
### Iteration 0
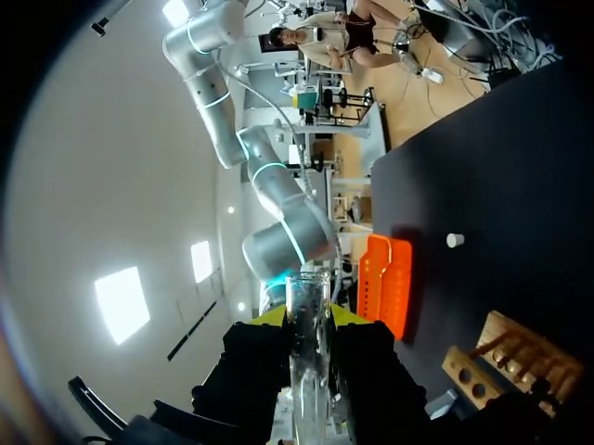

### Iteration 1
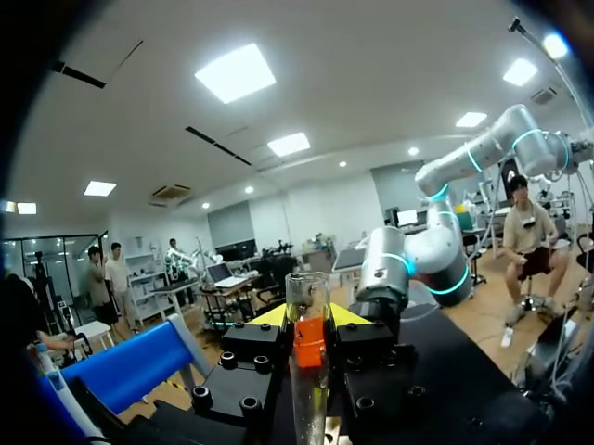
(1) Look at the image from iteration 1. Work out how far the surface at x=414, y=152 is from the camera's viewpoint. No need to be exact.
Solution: 14 ft
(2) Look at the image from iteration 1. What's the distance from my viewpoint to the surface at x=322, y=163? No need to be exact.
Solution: 13 ft
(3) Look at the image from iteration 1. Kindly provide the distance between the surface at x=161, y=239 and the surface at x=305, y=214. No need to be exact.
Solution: 13 ft
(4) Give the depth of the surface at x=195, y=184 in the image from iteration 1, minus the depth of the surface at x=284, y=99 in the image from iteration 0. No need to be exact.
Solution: -4 ft
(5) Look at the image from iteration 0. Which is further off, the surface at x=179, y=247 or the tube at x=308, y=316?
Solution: the surface at x=179, y=247
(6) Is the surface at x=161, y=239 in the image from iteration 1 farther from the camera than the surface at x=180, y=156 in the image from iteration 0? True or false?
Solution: true
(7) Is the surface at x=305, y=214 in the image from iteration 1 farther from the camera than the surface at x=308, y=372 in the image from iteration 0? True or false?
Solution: true
